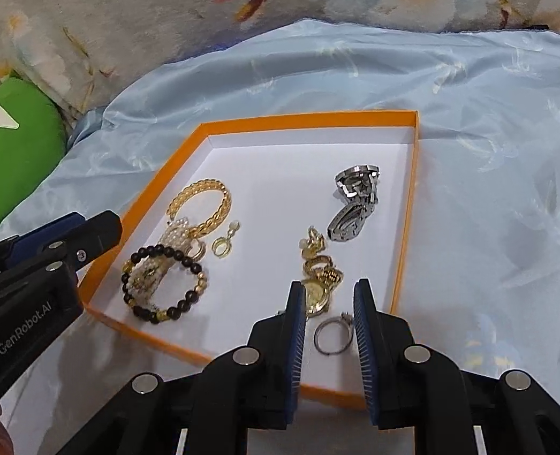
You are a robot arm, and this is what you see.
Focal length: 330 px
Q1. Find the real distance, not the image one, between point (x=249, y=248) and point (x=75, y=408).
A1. A string stretched from point (x=249, y=248) to point (x=75, y=408) would measure 0.175 meters.

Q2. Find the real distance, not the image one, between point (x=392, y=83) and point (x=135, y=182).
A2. A string stretched from point (x=392, y=83) to point (x=135, y=182) would measure 0.282 meters.

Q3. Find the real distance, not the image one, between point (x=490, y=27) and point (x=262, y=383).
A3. A string stretched from point (x=490, y=27) to point (x=262, y=383) would measure 0.418 meters.

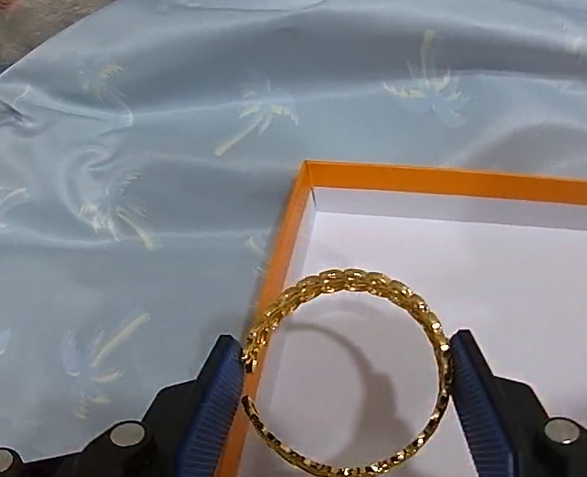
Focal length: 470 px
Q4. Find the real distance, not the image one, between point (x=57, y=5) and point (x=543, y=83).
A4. A string stretched from point (x=57, y=5) to point (x=543, y=83) would measure 0.310 meters.

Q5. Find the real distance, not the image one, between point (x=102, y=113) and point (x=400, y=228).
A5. A string stretched from point (x=102, y=113) to point (x=400, y=228) would measure 0.185 meters.

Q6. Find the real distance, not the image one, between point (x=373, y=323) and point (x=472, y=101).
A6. A string stretched from point (x=373, y=323) to point (x=472, y=101) would measure 0.112 meters.

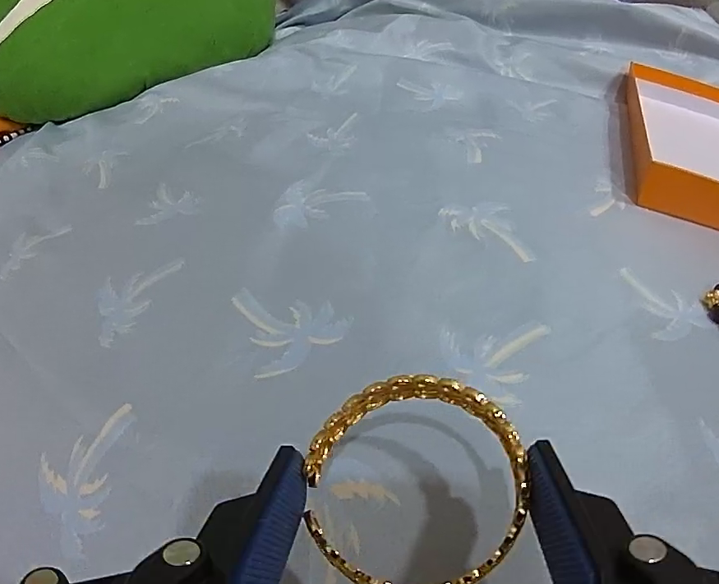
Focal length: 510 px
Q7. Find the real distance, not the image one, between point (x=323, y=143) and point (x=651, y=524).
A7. A string stretched from point (x=323, y=143) to point (x=651, y=524) would measure 0.277 meters.

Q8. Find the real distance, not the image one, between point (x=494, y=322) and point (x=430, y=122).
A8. A string stretched from point (x=494, y=322) to point (x=430, y=122) would measure 0.189 meters.

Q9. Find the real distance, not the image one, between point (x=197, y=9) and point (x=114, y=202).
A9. A string stretched from point (x=197, y=9) to point (x=114, y=202) would measure 0.261 meters.

